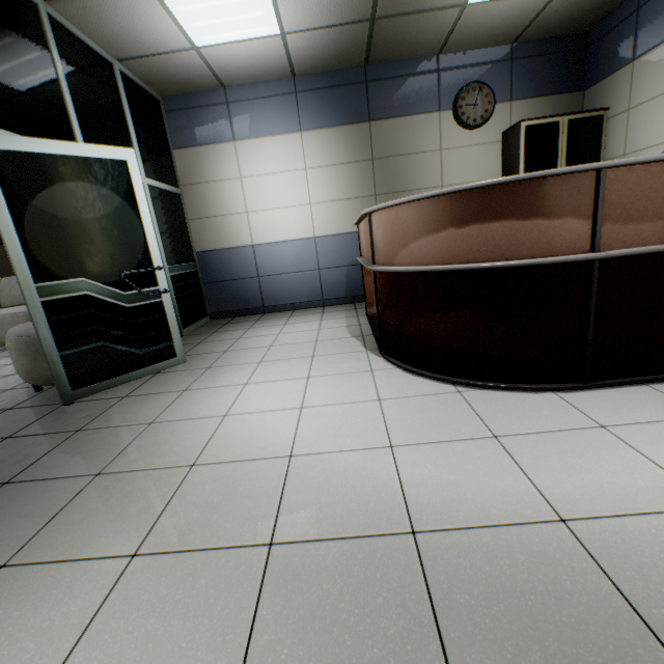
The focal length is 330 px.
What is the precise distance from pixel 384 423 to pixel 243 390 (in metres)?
1.18

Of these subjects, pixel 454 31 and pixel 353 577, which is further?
pixel 454 31

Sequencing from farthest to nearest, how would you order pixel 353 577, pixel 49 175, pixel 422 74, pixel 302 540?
1. pixel 422 74
2. pixel 49 175
3. pixel 302 540
4. pixel 353 577

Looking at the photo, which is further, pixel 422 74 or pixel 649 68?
pixel 422 74

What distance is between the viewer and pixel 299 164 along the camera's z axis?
4961mm

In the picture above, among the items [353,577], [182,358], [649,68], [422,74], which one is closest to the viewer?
[353,577]

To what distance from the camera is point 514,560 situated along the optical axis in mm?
1008

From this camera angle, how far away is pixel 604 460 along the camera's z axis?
1.37m

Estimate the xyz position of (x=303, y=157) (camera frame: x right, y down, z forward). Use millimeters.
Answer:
(-424, -2600, 4938)

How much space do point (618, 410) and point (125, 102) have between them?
17.7 feet

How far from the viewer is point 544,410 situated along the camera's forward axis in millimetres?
1771

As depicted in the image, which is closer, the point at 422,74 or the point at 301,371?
the point at 301,371

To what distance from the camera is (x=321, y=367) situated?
2.79 metres

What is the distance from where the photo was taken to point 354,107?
4754 millimetres

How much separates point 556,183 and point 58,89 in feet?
13.2

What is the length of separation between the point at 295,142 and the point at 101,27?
2.38m

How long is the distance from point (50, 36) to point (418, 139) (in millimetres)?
4205

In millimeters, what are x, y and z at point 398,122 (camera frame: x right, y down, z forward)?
(966, -3018, 4793)

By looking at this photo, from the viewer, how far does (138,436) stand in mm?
2037

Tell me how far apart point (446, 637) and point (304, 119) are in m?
5.57

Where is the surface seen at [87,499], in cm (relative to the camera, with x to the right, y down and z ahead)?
(-112, 77, 152)

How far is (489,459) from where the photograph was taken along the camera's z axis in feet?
4.78

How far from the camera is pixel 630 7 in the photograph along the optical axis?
3.84 metres
